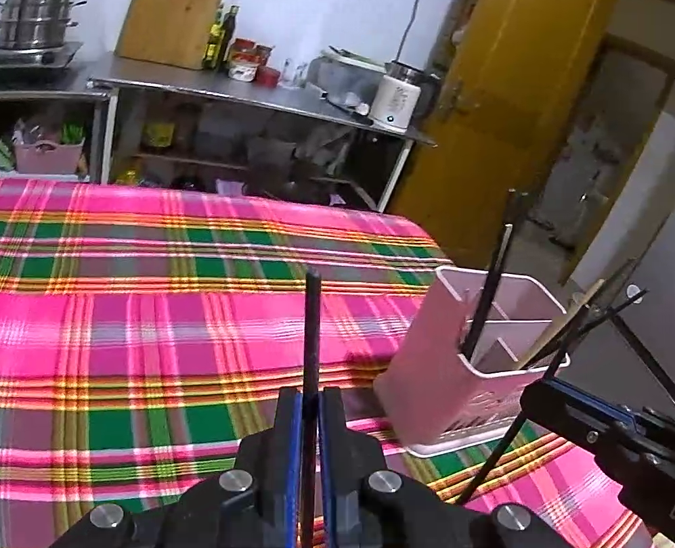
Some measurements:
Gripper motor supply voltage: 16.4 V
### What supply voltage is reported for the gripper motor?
The gripper motor supply voltage is 16.4 V.

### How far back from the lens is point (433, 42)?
I'd estimate 5.5 feet.

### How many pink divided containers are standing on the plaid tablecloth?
There is one.

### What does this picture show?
A robot gripper holds a thin black stick over a table with a bright plaid cloth and a pink divided container, with a kitchen counter and a door in the background.

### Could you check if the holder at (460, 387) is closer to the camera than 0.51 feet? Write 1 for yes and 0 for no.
0

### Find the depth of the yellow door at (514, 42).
Estimated at 4.6 feet.

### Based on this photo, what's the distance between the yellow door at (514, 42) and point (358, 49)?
Around 2.2 feet.

